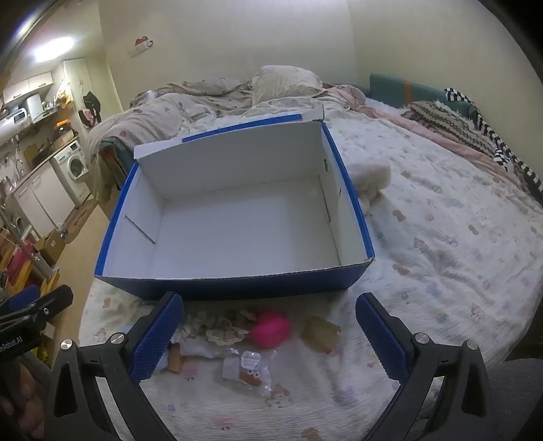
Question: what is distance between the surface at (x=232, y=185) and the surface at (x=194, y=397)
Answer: It comes to 14.2 inches.

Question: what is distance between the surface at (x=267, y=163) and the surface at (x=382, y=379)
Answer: It comes to 14.5 inches.

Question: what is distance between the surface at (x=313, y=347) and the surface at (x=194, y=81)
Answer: It comes to 69.9 inches.

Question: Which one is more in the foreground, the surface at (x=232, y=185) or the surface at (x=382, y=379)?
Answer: The surface at (x=382, y=379) is nearer the lens.

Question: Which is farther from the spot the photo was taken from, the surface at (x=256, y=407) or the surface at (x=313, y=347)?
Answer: Looks like the surface at (x=313, y=347).

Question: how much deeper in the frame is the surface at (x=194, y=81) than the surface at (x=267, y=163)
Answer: Roughly 34.0 inches farther from the camera.

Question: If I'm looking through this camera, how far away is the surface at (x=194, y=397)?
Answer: I'd estimate 7.2 inches.

